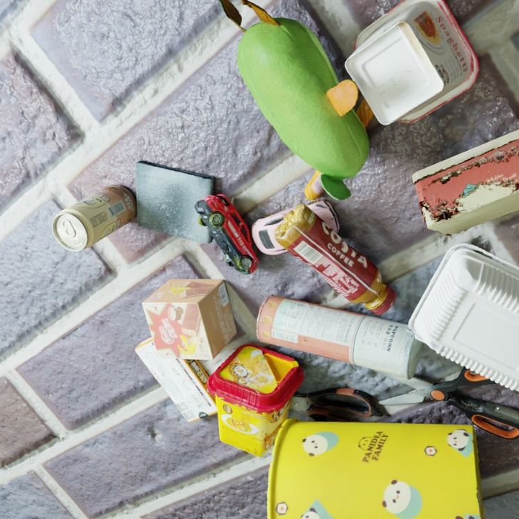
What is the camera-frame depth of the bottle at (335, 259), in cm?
83.2
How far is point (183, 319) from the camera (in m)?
0.917
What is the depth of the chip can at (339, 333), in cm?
88.1
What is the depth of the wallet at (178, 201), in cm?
91.6
